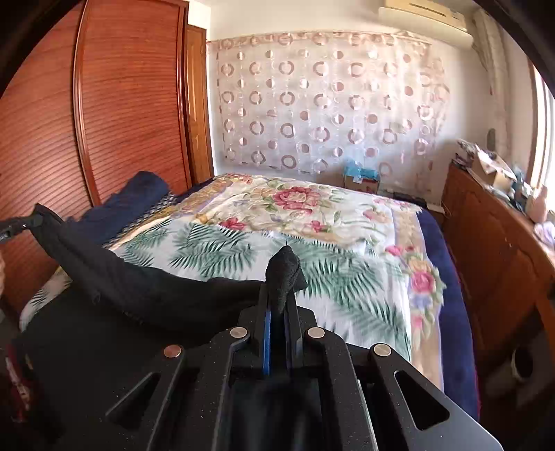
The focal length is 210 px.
How far does the bed @ 347,222 lie from the point of view of this shot, in metres? Number only. -> 0.97
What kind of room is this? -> A bedroom
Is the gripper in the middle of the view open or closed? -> Closed, pinching black cloth
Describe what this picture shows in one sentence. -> A gripper holds up part of a black piece of cloth, with another end of it raised at the left, in front of a bed with floral and leaf-patterned bedding.
